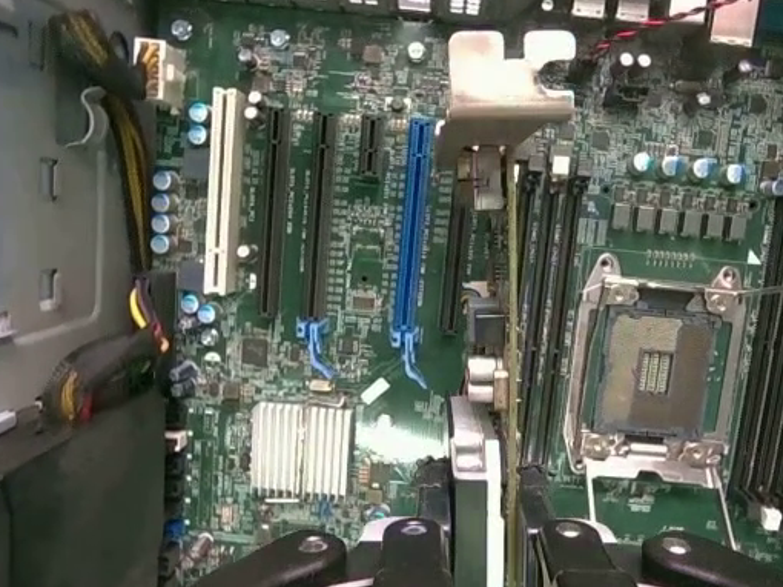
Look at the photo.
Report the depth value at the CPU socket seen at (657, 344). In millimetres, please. About 274 mm
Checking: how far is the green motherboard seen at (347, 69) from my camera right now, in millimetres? About 259 mm
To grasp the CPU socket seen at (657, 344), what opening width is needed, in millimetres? About 77 mm
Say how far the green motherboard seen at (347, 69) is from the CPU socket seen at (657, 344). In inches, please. About 7.2 in
